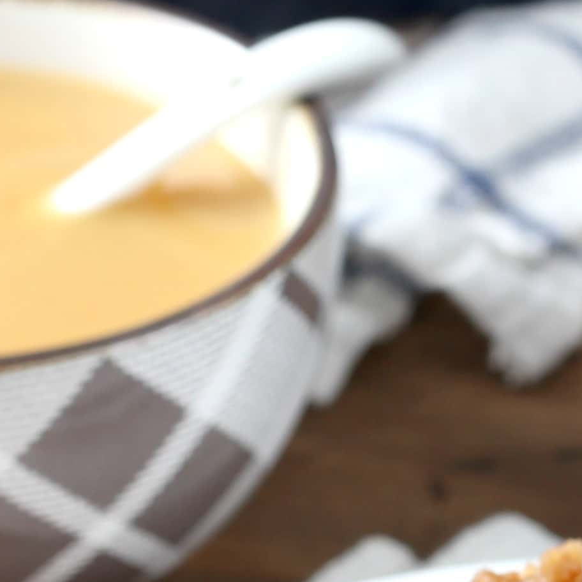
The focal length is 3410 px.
> Where along the depth axis is the white spoon in bowl, counting from the camera (centimetres)? Digits only.
53.7
> What's farther from the viewpoint: the white cloth napkin seen at <499, 179> or the spot at <187, 265>?
white cloth napkin seen at <499, 179>
> Camera-to-spot at <448, 484> range (centimetres)? Digits only.
57.2
> So how far is the white spoon in bowl seen at <231, 99> from the spot at <187, 265> (centimetres)? Digits only.
2.7
> Is the spot at <456, 504> less than 30 cm away from where the picture was taken? Yes or no?
no
> distance camera the spot at <569, 374>
[centimetres] Digits only.
59.5
> What is the direct line distance between the spot at <569, 374> and the white cloth napkin seen at <499, 179> (centimetres)? Digits only.
4.4
